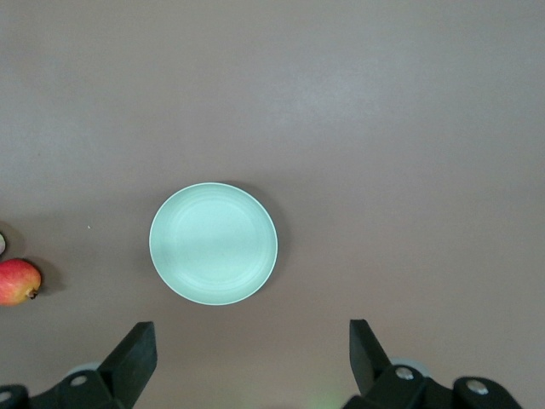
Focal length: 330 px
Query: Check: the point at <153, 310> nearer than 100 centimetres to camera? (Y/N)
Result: Y
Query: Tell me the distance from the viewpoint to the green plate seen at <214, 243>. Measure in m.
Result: I'd say 0.595 metres.
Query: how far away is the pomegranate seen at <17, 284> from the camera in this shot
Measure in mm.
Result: It's roughly 562 millimetres from the lens.
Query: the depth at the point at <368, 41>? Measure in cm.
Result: Approximately 52.9 centimetres.
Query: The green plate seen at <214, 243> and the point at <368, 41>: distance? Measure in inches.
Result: I'd say 16.9 inches.
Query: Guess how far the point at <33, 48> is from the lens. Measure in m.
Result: Its depth is about 0.539 metres.
